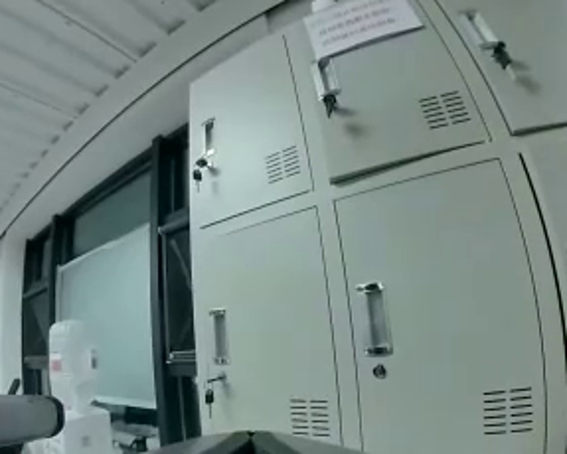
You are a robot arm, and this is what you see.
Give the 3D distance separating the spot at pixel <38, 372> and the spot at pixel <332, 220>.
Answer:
3.740 m
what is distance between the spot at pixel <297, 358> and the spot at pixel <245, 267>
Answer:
0.195 m
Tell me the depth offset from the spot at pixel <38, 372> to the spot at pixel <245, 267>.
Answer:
-1.860 m
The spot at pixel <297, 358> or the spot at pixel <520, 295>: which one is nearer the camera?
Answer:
the spot at pixel <520, 295>
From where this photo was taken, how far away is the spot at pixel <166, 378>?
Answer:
1.455 m
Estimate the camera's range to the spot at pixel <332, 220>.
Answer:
0.500 m
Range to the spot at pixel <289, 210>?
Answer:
0.545 m
